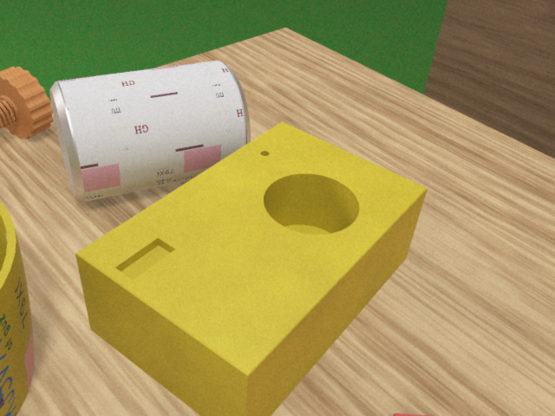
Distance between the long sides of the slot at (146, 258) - 1.1 cm
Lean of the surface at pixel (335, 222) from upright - 0 degrees
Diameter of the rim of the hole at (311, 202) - 5.0 cm
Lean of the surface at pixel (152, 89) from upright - 70 degrees
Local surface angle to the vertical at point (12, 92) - 1 degree
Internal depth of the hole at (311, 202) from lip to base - 3.7 cm
